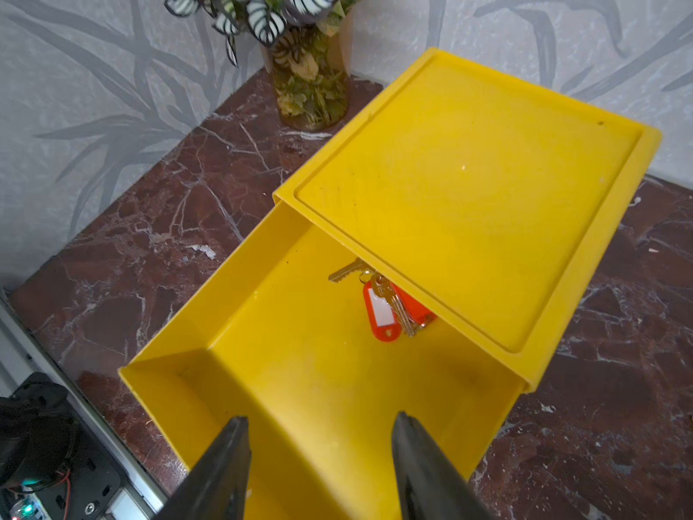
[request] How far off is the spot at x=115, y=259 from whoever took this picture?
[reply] 43.8 cm.
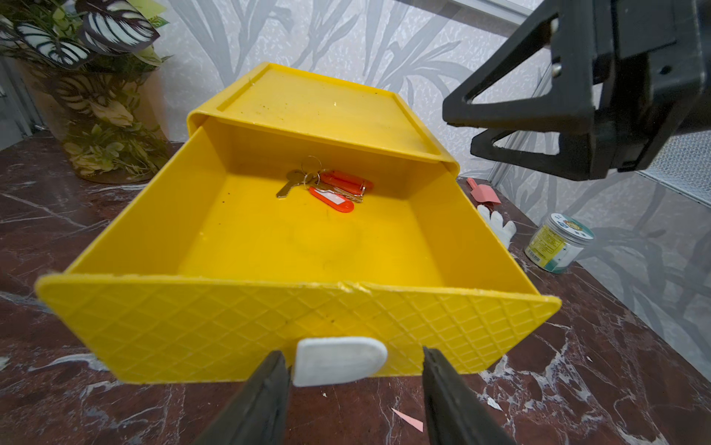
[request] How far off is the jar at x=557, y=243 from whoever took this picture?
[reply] 47.8 cm.
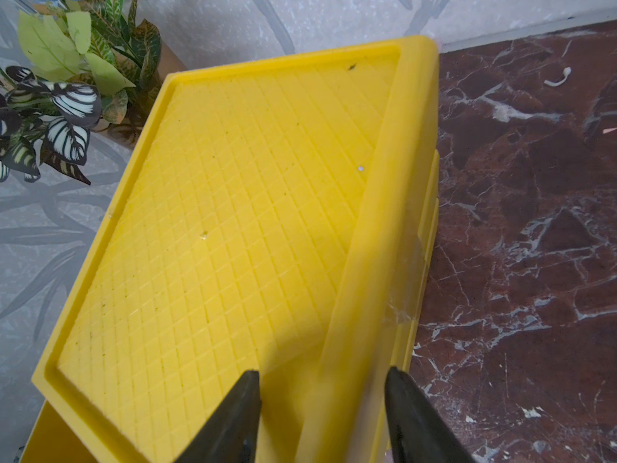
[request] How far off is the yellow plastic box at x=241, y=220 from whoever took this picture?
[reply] 12.7 cm.
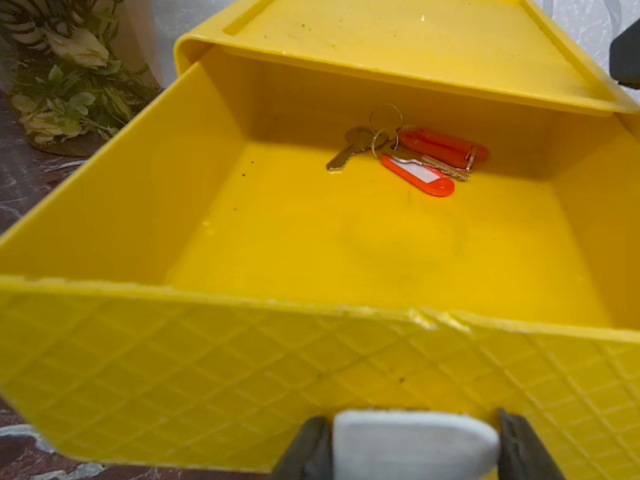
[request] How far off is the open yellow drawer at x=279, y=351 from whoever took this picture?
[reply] 8.5 cm.
